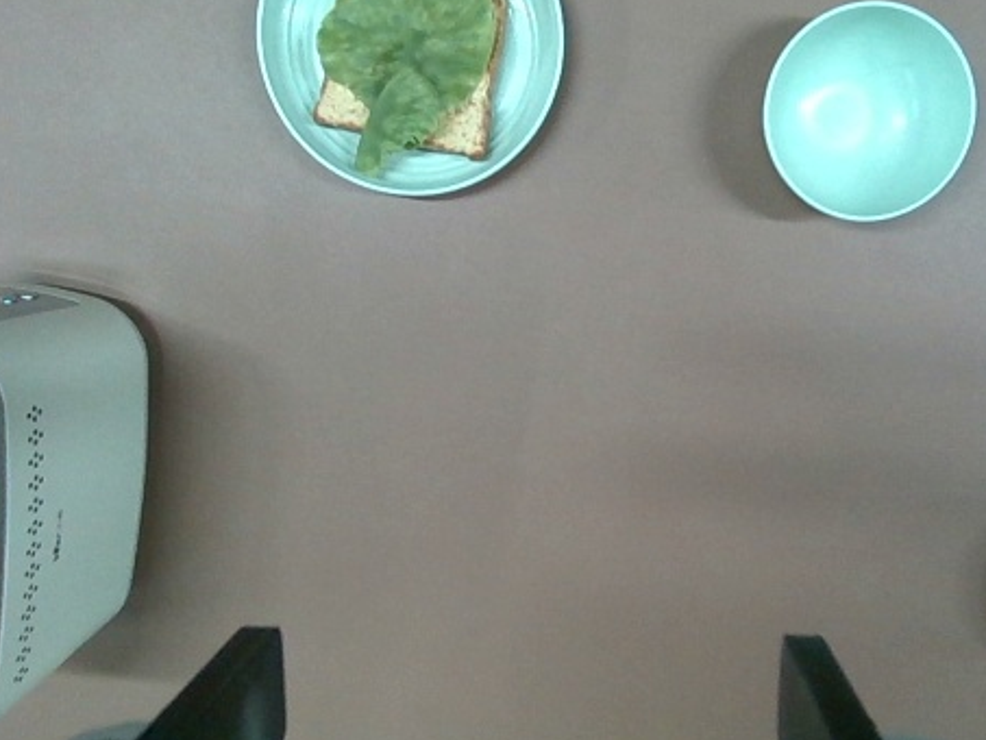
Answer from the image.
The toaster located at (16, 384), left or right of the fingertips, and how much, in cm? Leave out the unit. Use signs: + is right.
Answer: -29.4
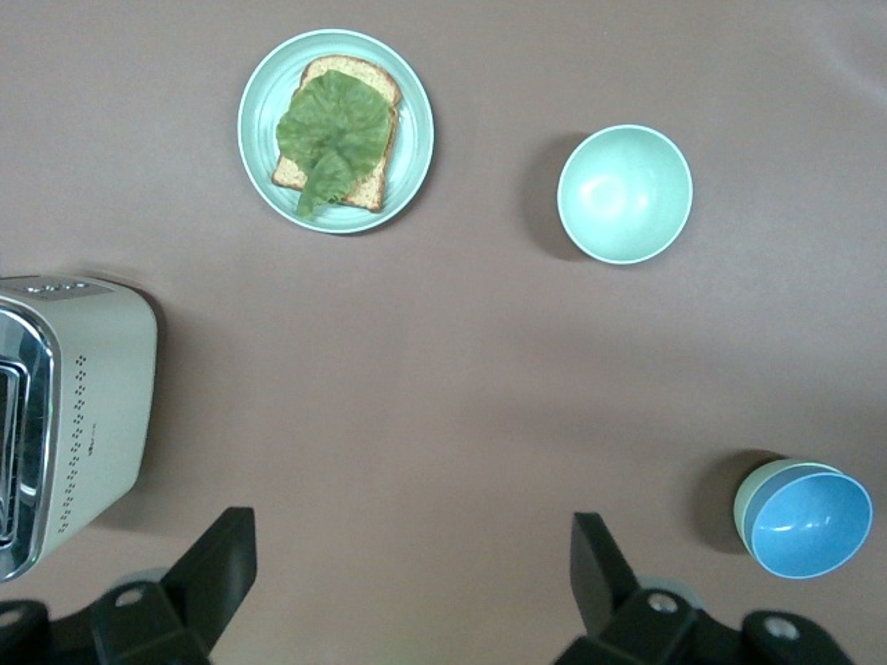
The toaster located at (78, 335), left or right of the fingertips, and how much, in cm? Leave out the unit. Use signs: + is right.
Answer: -30.5
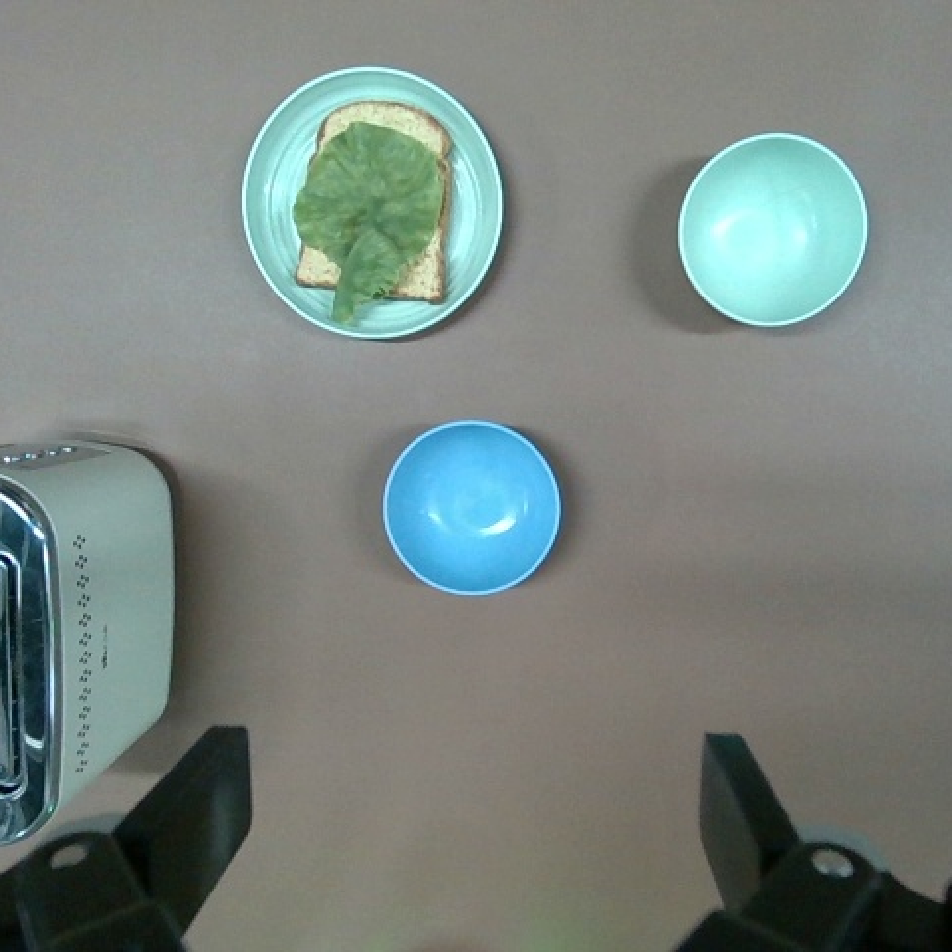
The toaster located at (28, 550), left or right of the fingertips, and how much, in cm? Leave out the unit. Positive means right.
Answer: -29.6
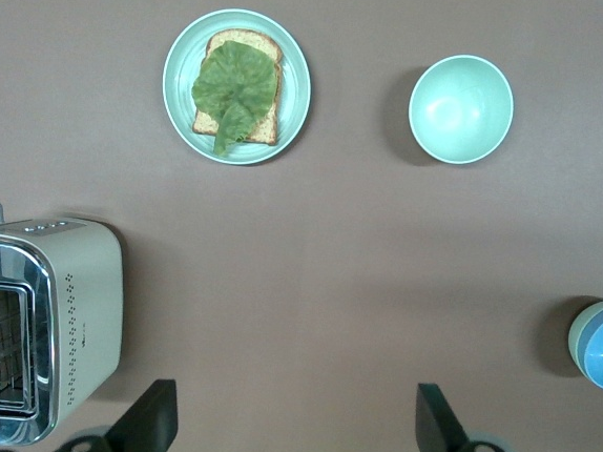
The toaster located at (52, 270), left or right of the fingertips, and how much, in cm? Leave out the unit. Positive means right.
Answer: -28.7
